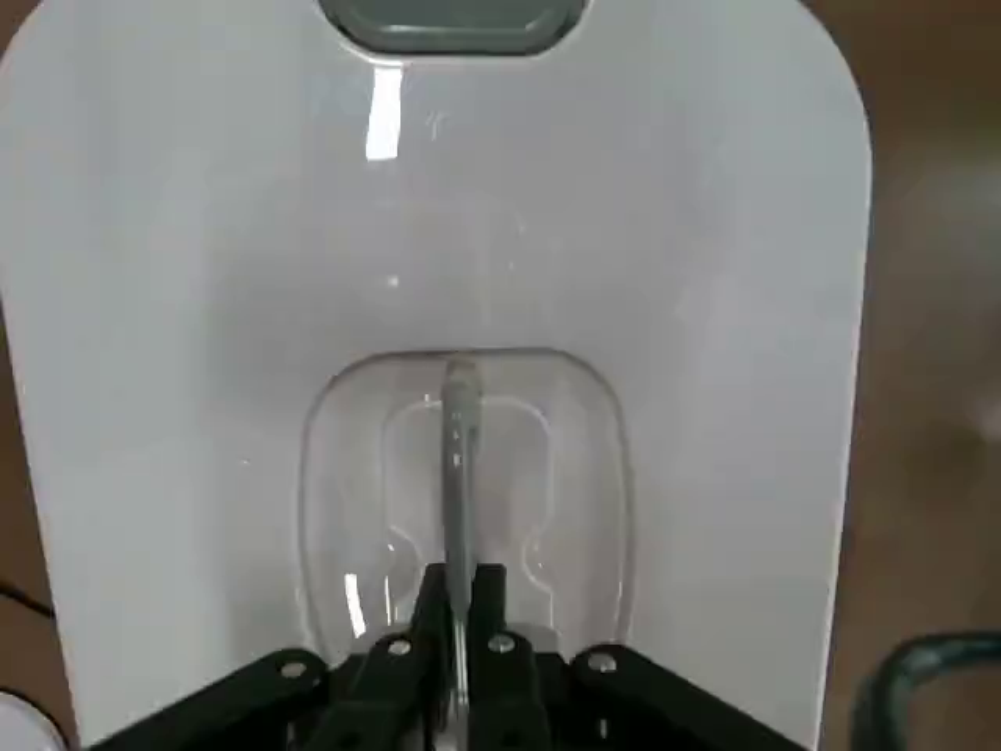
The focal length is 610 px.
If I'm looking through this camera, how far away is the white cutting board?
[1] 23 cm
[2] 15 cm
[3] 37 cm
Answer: 2
